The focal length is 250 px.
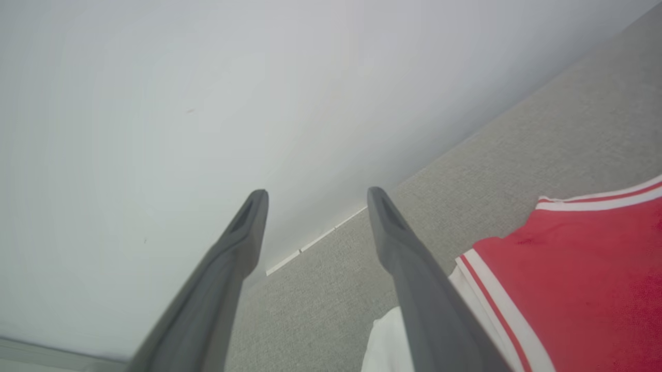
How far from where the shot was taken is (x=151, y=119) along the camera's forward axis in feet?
1.052

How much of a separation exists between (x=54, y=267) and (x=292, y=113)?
1.522 feet

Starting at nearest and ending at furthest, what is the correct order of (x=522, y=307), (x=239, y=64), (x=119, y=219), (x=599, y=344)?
(x=599, y=344) → (x=522, y=307) → (x=239, y=64) → (x=119, y=219)

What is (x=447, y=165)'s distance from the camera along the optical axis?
29.8cm

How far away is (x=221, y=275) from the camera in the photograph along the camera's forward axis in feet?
0.221

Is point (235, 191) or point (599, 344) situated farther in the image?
point (235, 191)

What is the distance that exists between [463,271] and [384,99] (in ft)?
0.943

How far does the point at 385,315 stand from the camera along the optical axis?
20.9cm

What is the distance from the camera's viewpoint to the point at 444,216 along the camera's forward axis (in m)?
0.250

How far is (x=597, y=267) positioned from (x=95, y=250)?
0.611 meters

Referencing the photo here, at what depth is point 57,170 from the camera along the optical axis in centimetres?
31.5

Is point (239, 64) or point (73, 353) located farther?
point (73, 353)

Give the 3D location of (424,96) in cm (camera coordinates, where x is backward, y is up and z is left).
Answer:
(-42.7, 13.8, -16.0)

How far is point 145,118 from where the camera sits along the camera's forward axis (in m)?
0.318

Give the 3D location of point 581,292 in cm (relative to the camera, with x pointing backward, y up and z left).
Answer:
(-15.6, -7.5, -16.3)

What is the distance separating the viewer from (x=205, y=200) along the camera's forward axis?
406 mm

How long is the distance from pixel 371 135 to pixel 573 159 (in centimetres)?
26.7

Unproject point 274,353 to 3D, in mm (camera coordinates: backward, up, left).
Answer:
(-232, -164, 52)

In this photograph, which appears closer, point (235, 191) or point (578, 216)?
point (578, 216)

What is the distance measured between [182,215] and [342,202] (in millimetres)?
281

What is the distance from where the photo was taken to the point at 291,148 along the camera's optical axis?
40.3 centimetres

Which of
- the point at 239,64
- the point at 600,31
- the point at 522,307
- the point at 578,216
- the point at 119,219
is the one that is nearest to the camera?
the point at 522,307

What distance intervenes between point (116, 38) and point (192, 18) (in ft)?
0.280
